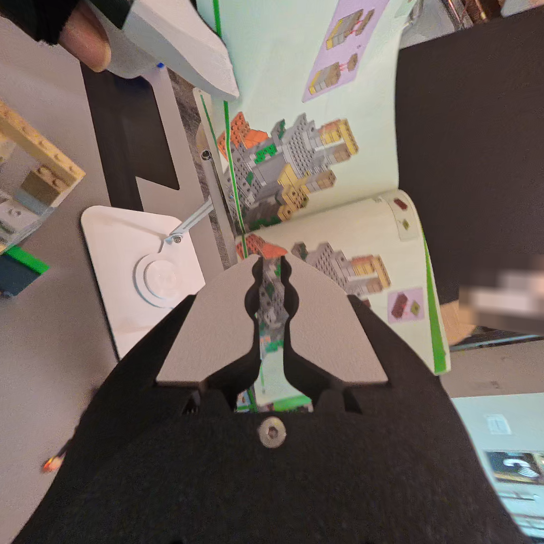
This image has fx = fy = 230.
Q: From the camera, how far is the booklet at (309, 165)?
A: 8.6 inches
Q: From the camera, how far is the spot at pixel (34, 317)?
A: 8.7 inches
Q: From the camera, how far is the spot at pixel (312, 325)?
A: 3.2 inches
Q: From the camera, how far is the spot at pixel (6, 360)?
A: 7.8 inches
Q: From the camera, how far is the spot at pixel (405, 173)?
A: 9.5 inches
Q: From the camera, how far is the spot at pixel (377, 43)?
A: 5.9 inches
